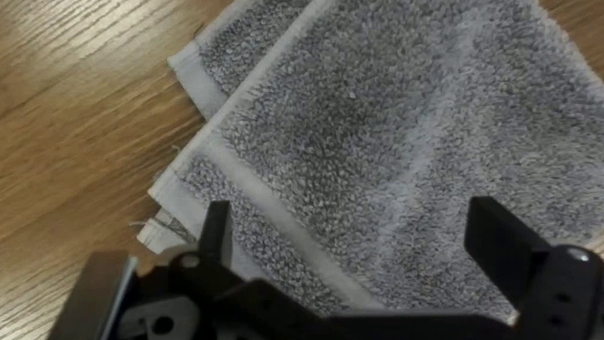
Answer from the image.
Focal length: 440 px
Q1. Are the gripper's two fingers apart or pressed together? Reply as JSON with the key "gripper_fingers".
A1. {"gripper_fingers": "apart"}

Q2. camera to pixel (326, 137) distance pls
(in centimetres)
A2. The range from the camera to pixel (326, 137) is 20.3 centimetres.

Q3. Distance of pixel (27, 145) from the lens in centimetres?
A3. The z-distance from the camera to pixel (27, 145) is 19.9 centimetres.

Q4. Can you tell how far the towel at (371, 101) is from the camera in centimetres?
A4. Along the camera's viewing axis, the towel at (371, 101) is 19.9 centimetres out.

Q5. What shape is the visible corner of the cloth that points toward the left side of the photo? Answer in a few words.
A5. Roughly a right angle

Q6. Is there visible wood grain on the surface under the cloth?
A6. Yes, the brown surface shows wood grain.

